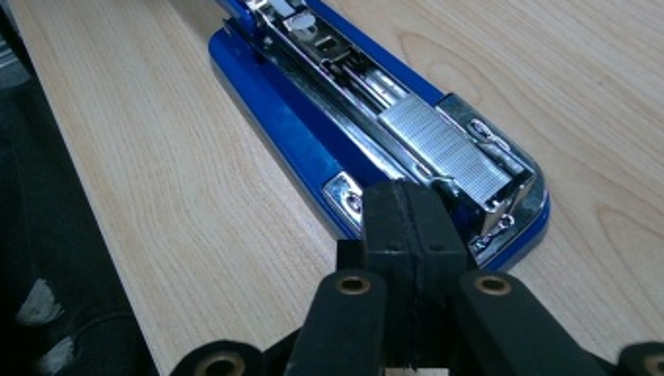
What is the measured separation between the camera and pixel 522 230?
0.369 feet

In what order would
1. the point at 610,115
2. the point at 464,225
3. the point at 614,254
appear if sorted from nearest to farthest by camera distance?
the point at 464,225, the point at 614,254, the point at 610,115

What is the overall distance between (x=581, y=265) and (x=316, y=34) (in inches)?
4.13

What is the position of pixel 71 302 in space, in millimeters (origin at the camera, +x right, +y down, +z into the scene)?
(-125, 55, 211)

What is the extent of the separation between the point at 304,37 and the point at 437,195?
0.069 metres

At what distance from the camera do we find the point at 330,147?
131 millimetres

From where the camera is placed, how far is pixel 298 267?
12.9 centimetres

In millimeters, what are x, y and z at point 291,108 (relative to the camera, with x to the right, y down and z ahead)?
(-13, -27, 142)

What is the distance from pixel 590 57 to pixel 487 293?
13.1 centimetres

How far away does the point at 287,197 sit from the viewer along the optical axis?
5.56 inches

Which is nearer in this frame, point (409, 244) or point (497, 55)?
point (409, 244)

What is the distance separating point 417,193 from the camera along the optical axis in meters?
0.092

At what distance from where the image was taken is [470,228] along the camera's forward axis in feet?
0.311

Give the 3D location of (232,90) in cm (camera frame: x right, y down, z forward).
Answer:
(-3.6, -3.6, 15.7)

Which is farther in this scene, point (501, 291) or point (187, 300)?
point (187, 300)

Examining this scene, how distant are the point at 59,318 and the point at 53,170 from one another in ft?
0.255

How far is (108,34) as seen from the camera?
7.52 inches

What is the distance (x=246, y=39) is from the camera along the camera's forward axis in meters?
0.151

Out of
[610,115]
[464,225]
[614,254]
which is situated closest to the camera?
[464,225]

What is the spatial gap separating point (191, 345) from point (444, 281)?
0.269 ft

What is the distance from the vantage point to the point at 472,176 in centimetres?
10.2

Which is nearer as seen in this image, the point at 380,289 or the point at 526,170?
the point at 380,289
